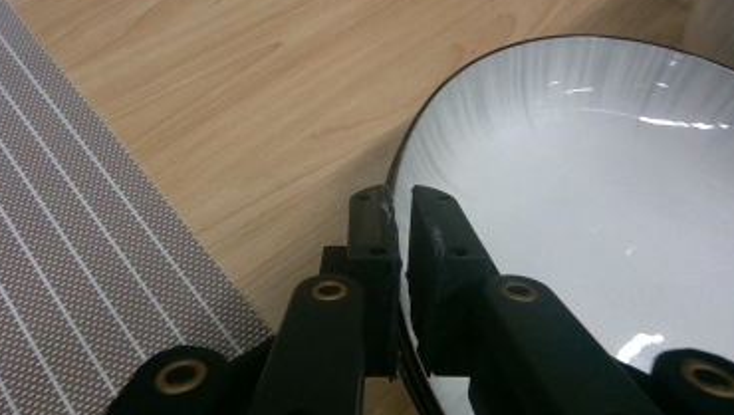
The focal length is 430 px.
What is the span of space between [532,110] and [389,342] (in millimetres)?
135

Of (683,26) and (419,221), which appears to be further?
(683,26)

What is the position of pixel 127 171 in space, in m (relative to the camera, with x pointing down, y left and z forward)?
(-0.015, 0.101, 0.179)

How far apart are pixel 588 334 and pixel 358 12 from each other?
0.219 meters

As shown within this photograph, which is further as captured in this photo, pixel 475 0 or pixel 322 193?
pixel 475 0

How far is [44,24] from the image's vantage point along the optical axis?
0.216 metres

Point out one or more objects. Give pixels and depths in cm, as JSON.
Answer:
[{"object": "striped grey placemat", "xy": [36, 217], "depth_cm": 16.6}, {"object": "top plate", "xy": [611, 187], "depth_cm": 17.7}]

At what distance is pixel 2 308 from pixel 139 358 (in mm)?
54

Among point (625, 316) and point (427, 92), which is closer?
point (625, 316)

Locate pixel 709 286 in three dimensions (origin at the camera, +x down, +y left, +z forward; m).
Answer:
(0.030, -0.129, 0.164)

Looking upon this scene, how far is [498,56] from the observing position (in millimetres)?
167

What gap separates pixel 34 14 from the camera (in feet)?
0.717

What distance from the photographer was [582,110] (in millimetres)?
183

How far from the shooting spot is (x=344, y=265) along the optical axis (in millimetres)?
83

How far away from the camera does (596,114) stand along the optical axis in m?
0.184

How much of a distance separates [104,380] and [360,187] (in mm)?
115

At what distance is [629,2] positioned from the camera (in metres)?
0.259

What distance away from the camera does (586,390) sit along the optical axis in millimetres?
51
